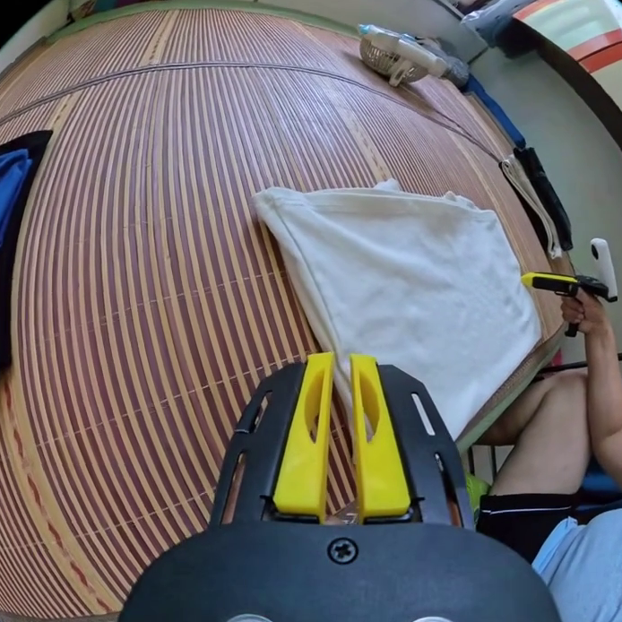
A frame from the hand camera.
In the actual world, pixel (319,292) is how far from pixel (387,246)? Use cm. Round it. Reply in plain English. Pixel (387,246) lies at a distance from pixel (319,292) of about 13 cm.
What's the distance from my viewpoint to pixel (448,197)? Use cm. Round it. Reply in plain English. In this image, the depth of pixel (448,197) is roughly 45 cm.
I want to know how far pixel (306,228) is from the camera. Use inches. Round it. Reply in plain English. The camera sees pixel (306,228) at a depth of 10 in.
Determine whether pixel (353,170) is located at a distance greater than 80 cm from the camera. No.
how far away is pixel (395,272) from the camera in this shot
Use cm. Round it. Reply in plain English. The distance between the lens and pixel (395,272) is 31 cm.
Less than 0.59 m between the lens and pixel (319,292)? Yes.
